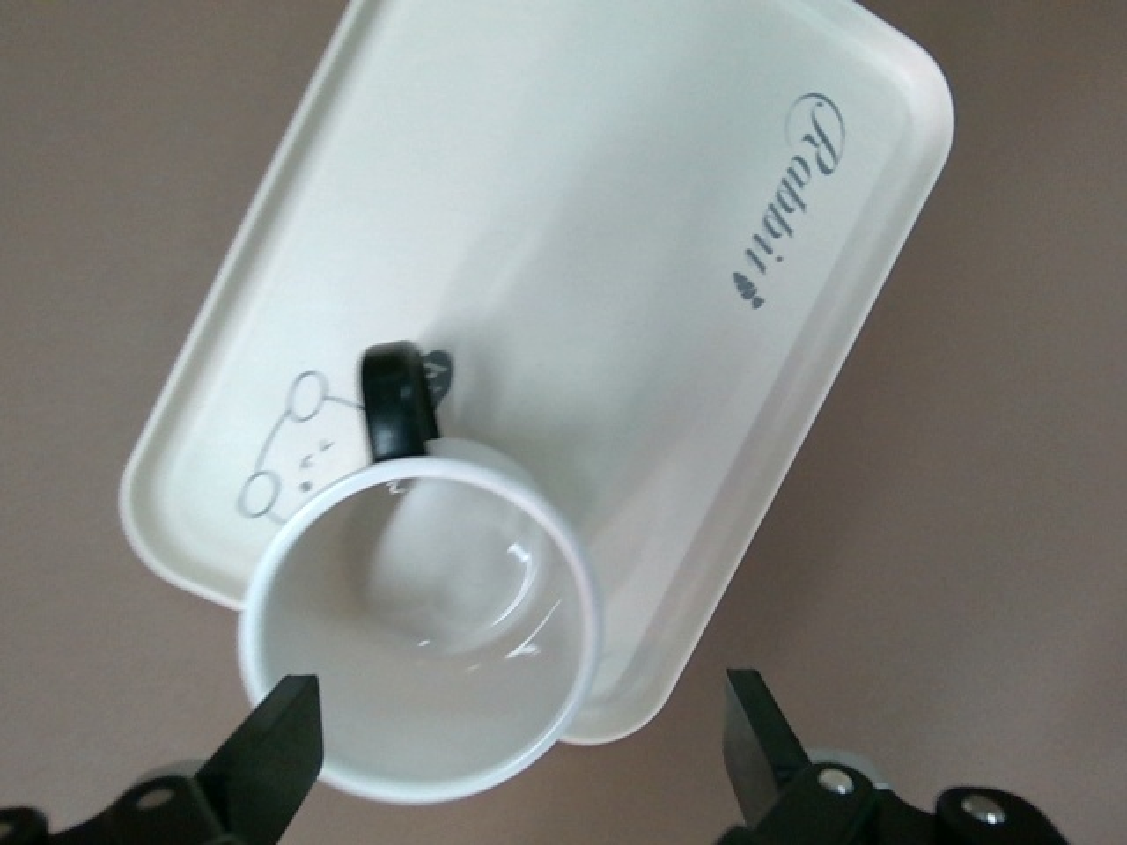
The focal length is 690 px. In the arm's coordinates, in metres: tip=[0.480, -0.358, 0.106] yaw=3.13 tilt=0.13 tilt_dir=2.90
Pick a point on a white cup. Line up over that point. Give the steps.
White cup: pixel (423, 617)
Where the gripper would land: (508, 558)
Gap right in the image ≈ -0.034 m
Gap up in the image ≈ -0.019 m
Image right, in the arm's axes = (cos(yaw), sin(yaw)) = (cos(3.13), sin(3.13)) = (-1.000, 0.012)
Image up, in the arm's axes = (-sin(yaw), cos(yaw)) = (-0.012, -1.000)
Move = gap right × image right + gap up × image up = -0.034 × (-1.000, 0.012) + (-0.019) × (-0.012, -1.000) = (0.034, 0.019) m
Goal = tip + move = (0.480, -0.358) + (0.034, 0.019) = (0.514, -0.339) m
Length of the move = √(0.034² + 0.019²) = 0.039 m
Lined up already (within 0.02 m)? 0.039 ≥ 0.02, so no
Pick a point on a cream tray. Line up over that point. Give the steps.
Cream tray: pixel (581, 231)
Where the gripper would land: (508, 558)
Gap right in the image ≈ 0.032 m
Gap up in the image ≈ 0.126 m
Image right, in the arm's axes = (cos(yaw), sin(yaw)) = (cos(3.13), sin(3.13)) = (-1.000, 0.012)
Image up, in the arm's axes = (-sin(yaw), cos(yaw)) = (-0.012, -1.000)
Move = gap right × image right + gap up × image up = 0.032 × (-1.000, 0.012) + 0.126 × (-0.012, -1.000) = (-0.034, -0.126) m
Goal = tip + move = (0.480, -0.358) + (-0.034, -0.126) = (0.446, -0.484) m
Length of the move = √((-0.034)² + (-0.126)²) = 0.131 m
Lined up already (within 0.02 m)? 0.131 ≥ 0.02, so no
